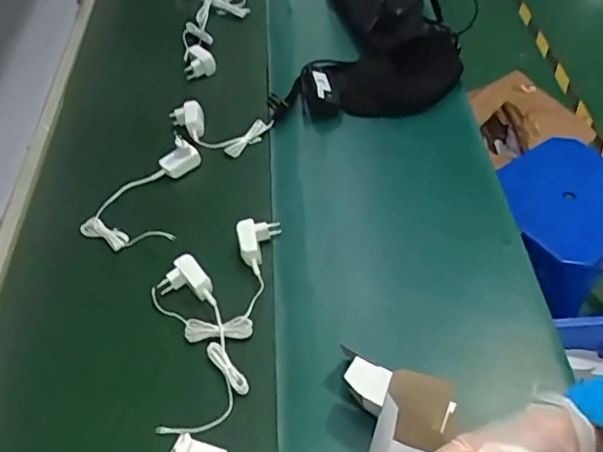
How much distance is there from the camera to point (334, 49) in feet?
4.145

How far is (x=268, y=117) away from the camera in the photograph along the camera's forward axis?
3.415ft

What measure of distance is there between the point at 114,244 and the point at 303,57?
2.134ft

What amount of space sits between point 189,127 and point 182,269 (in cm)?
31.9

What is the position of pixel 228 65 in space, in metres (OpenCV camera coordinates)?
(-0.146, -0.322, 1.147)

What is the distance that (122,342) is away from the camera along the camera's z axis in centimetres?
74.5

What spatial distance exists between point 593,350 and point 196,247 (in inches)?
33.55

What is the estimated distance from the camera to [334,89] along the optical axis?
1.018m

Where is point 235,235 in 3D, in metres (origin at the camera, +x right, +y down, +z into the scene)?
(-0.096, 0.013, 0.826)

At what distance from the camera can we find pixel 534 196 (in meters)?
1.174

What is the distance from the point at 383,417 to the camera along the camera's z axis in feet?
1.947

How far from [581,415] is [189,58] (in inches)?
37.60

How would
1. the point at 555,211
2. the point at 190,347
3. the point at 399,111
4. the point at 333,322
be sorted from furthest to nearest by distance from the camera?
the point at 555,211, the point at 399,111, the point at 333,322, the point at 190,347

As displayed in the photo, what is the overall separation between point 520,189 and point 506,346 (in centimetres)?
50.9

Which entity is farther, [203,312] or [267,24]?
[267,24]

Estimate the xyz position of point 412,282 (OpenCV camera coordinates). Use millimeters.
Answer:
(159, 80, 820)

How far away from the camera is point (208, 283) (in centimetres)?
77.2

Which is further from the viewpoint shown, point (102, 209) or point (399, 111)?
point (399, 111)

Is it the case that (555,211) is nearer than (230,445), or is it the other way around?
(230,445)

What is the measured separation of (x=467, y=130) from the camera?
94.6 centimetres

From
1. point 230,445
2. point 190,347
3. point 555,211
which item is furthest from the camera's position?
point 555,211

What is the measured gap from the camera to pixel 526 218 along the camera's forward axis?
3.825 ft

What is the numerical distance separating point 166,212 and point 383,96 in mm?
418
